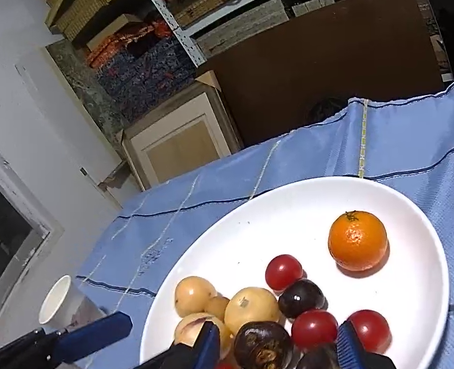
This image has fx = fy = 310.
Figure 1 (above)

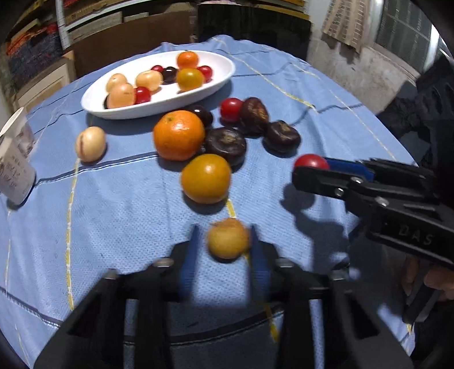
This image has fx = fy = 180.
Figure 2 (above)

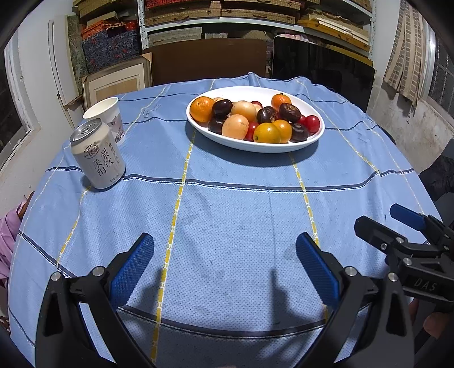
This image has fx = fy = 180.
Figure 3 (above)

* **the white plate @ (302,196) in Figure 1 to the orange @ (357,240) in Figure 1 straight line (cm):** 10
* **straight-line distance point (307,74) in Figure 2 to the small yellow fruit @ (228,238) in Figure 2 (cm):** 39
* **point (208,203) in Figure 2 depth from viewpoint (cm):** 13
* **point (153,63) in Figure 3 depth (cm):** 95
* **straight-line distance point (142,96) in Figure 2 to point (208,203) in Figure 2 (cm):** 16
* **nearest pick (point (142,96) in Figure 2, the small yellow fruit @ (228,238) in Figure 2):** small yellow fruit @ (228,238) in Figure 2
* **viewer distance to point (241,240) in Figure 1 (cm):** 32
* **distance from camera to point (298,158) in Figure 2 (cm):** 13
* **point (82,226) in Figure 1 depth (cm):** 140
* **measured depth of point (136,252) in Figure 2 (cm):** 11
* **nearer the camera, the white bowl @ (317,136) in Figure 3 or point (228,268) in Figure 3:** point (228,268) in Figure 3
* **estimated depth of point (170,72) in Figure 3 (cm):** 102
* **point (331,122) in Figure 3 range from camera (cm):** 34
